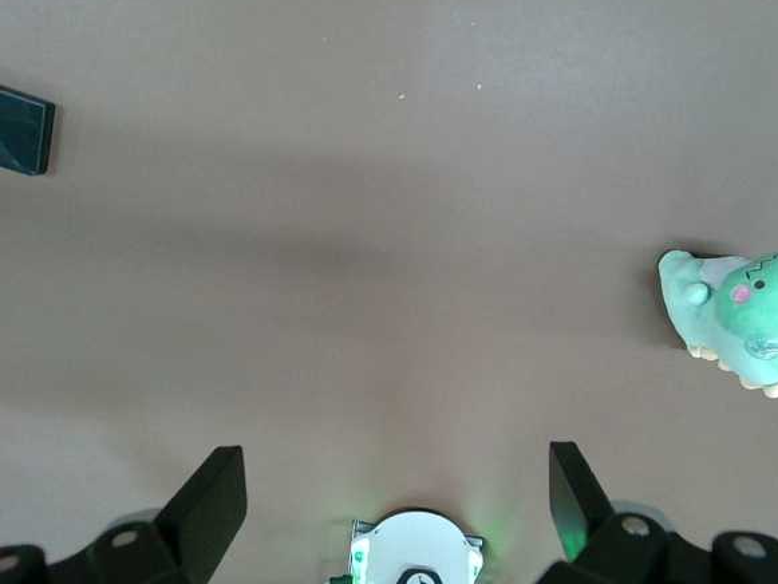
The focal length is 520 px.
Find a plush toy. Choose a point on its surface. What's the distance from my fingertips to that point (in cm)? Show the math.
Where the fingertips would meet: at (397, 453), depth: about 16.4 cm
Plush toy: at (766, 316), depth: about 45.2 cm
Ahead = object depth - fingertip depth = 45.2 - 16.4 = 28.8 cm
Right of the fingertips: about 30.6 cm
Down from the fingertips: about -1.4 cm
Total distance = sqrt(ahead^2 + right^2 + down^2) = sqrt(28.8^2 + 30.6^2 + (-1.4)^2) = 42.0 cm
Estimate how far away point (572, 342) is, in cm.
64.3
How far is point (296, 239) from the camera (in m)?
0.606
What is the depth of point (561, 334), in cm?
64.0
